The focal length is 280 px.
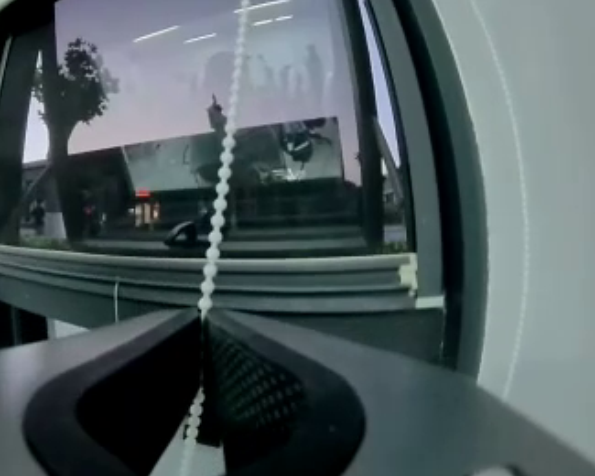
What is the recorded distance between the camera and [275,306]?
1.107ft

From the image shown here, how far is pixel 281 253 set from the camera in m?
0.362

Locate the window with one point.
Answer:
[143,119]

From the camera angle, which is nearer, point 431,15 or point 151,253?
point 431,15

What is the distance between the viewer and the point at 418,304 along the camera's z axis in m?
0.328

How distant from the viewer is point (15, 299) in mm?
373

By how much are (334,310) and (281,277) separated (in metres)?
0.072

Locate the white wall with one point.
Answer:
(530, 81)

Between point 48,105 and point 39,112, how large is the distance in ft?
0.097

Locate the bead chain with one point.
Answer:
(238,61)

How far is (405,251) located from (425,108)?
6.57 inches

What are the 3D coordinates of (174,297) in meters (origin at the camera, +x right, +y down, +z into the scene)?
(-0.155, 0.084, 0.344)

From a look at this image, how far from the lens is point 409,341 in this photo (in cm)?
34.9

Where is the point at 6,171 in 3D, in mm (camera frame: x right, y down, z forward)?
(-604, -114, 363)

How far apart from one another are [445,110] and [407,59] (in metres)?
0.084

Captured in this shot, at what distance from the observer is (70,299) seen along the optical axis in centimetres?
36.1

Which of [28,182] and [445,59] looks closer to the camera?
[445,59]

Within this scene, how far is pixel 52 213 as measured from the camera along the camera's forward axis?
37.6 cm

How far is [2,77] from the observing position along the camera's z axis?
1.061 ft

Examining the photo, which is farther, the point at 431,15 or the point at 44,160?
the point at 44,160
